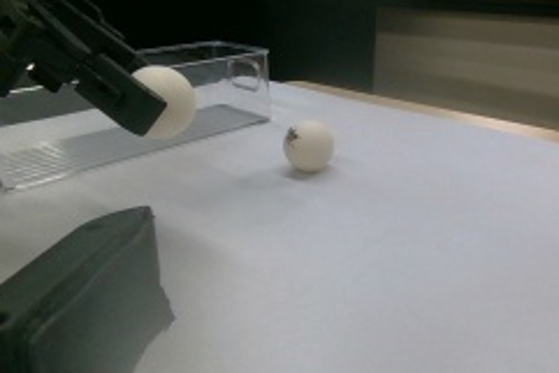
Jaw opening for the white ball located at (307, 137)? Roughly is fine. 4 centimetres, roughly.
